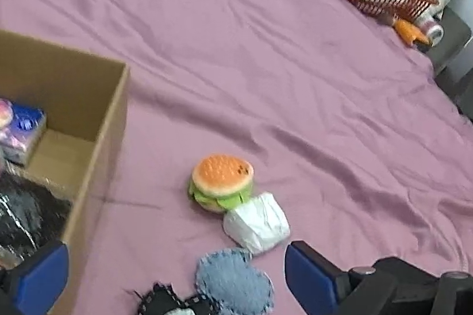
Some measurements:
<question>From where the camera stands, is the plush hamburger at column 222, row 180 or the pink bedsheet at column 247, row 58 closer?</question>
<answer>The plush hamburger</answer>
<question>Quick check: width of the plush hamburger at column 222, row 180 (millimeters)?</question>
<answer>~47 millimeters</answer>
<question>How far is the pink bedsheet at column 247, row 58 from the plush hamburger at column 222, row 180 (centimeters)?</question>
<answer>~19.7 centimeters</answer>
